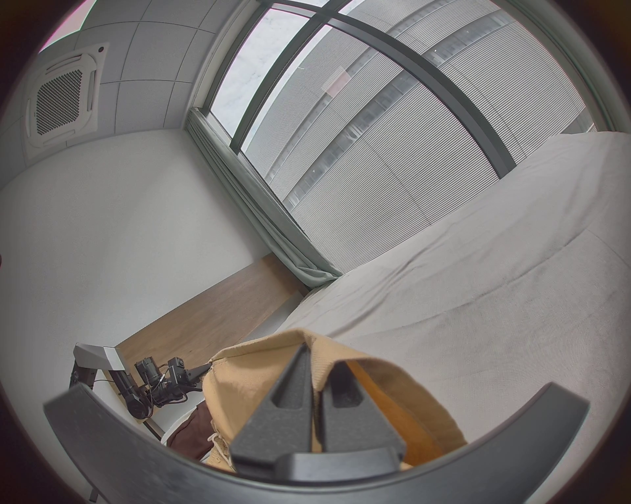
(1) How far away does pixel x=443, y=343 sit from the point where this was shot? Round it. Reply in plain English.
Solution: It's roughly 0.22 m from the lens.
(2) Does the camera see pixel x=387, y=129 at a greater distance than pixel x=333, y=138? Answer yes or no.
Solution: no
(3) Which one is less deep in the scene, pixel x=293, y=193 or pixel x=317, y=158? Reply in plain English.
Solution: pixel x=317, y=158
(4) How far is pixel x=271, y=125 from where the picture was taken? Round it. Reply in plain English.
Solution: Around 1.19 m.
